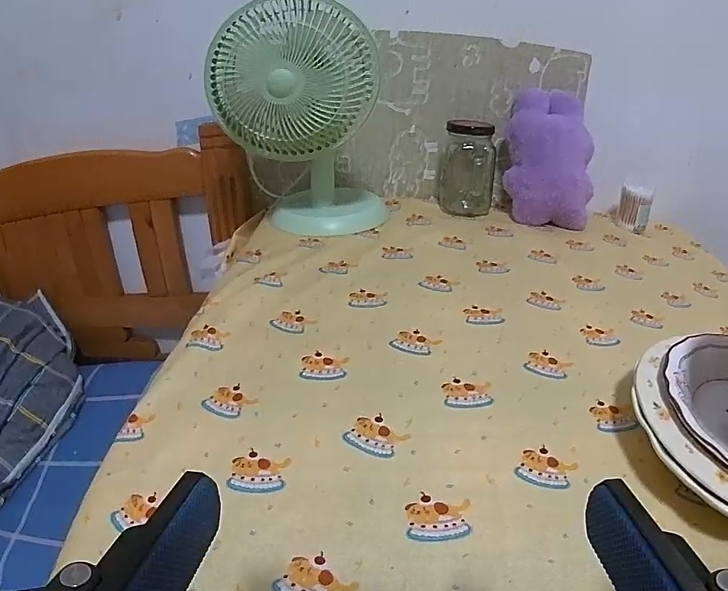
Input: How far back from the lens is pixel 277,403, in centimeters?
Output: ~33.7 cm
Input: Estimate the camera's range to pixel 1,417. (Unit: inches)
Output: ~24.2 in
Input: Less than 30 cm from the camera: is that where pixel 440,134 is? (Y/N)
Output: N
